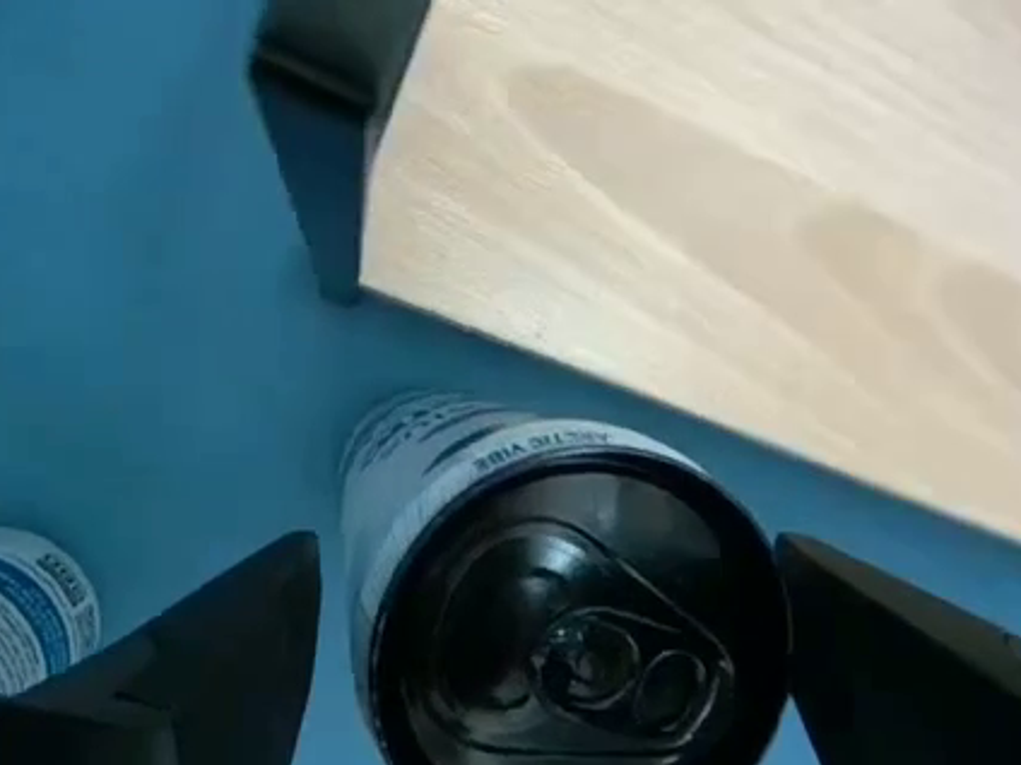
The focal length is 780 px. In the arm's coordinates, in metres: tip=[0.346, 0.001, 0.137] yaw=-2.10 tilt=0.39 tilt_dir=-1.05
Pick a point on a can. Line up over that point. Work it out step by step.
Can: at (574, 617)
Spot straight below the gripper: (552, 569)
Gap right in the picture ≈ -0.003 m
Gap up in the picture ≈ -0.002 m
Picture right, in the arm's axes = (cos(yaw), sin(yaw)) = (cos(-2.10), sin(-2.10)) = (-0.505, -0.863)
Picture up, in the arm's axes = (-sin(yaw), cos(yaw)) = (0.863, -0.505)
Move = gap right × picture right + gap up × picture up = -0.003 × (-0.505, -0.863) + (-0.002) × (0.863, -0.505) = (0.000, 0.004) m
Target = tip + move = (0.346, 0.001) + (0.000, 0.004) = (0.346, 0.005) m
Length of the move = √(0.000² + 0.004²) = 0.004 m
Lined up already (within 0.02 m)? 0.004 < 0.02, so yes
